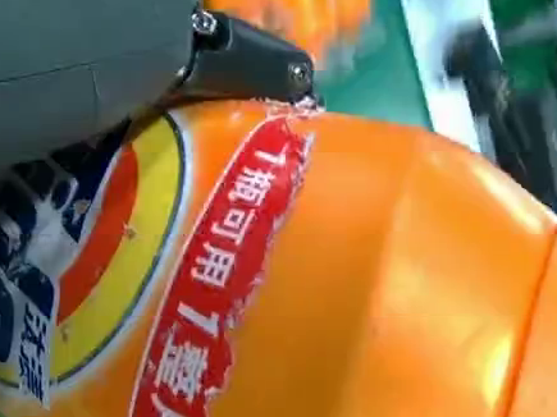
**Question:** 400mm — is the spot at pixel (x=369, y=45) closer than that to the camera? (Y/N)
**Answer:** N

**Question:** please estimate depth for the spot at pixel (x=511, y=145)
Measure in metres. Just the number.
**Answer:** 1.003

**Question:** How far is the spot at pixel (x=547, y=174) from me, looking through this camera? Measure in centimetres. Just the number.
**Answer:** 104.2

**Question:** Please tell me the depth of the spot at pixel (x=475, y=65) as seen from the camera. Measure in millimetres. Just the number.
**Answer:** 909

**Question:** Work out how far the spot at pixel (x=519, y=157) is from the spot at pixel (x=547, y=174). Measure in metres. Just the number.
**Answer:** 0.080

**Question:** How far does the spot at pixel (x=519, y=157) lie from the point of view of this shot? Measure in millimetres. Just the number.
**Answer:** 1009

